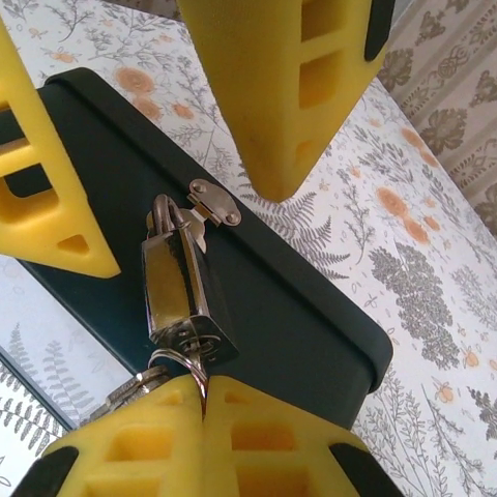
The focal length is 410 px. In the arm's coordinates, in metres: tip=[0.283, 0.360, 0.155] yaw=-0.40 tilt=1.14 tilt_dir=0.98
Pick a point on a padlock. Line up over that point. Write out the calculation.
Padlock: pixel (186, 313)
Going straight down, the gripper lands at: (90, 487)
Error right in the image ≈ -0.009 m, ignoring height (the point only appears right of the landing spot because of the viewpoint)
Error up in the image ≈ 0.014 m
Image right, in the arm's axes = (cos(yaw), sin(yaw)) = (cos(-0.40), sin(-0.40)) = (0.921, -0.389)
Image up, in the arm's axes = (-sin(yaw), cos(yaw)) = (0.389, 0.921)
Move = error right × image right + error up × image up = -0.009 × (0.921, -0.389) + 0.014 × (0.389, 0.921) = (-0.003, 0.016) m
Target = tip + move = (0.283, 0.360) + (-0.003, 0.016) = (0.280, 0.376) m
Distance to move = √((-0.003)² + 0.016²) = 0.016 m
Lined up before the move (within 0.02 m)? 0.016 < 0.02, so yes
